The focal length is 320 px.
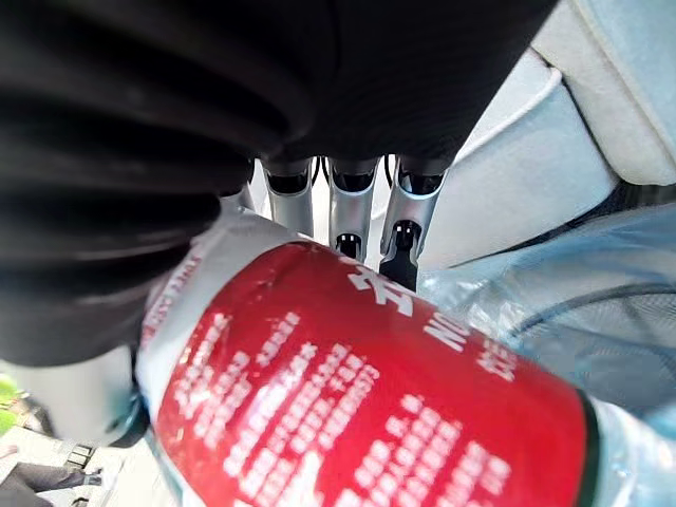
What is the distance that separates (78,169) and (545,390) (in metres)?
0.093

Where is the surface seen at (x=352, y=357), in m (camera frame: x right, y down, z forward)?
(0.005, 0.020, 0.068)

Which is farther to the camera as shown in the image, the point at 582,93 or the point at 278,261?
the point at 582,93

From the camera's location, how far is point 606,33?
0.204 meters

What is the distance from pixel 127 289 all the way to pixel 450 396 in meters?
0.067

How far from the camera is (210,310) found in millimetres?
75

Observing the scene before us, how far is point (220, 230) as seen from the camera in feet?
0.279

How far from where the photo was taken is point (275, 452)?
0.202 ft

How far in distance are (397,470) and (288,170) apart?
0.091 meters

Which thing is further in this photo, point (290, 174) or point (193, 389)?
point (290, 174)

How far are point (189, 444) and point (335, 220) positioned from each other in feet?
0.330

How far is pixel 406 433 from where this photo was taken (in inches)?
2.39

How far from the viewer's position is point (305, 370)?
6.6 centimetres

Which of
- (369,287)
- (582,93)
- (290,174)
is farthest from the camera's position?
(582,93)

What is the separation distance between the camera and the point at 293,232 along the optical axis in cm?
9.3

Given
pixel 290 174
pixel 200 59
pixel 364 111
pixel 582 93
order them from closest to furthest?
1. pixel 200 59
2. pixel 364 111
3. pixel 290 174
4. pixel 582 93

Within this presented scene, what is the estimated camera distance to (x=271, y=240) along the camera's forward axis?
0.087 meters

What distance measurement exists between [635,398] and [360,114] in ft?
0.682

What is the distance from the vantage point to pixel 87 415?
0.074m

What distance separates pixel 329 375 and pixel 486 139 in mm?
274

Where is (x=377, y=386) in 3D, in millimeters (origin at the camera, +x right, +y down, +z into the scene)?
(10, 25, 65)

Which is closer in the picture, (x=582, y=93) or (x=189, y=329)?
(x=189, y=329)

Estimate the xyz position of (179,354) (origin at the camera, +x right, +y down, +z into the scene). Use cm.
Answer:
(-3.3, 2.0, 7.2)
